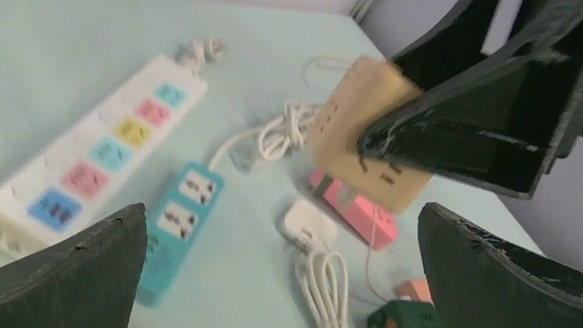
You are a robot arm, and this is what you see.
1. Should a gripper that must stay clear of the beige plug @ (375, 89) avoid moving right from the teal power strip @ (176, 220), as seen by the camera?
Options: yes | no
yes
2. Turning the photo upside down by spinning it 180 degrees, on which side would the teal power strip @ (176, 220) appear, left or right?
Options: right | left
right
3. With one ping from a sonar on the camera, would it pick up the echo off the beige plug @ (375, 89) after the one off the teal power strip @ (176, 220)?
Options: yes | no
no
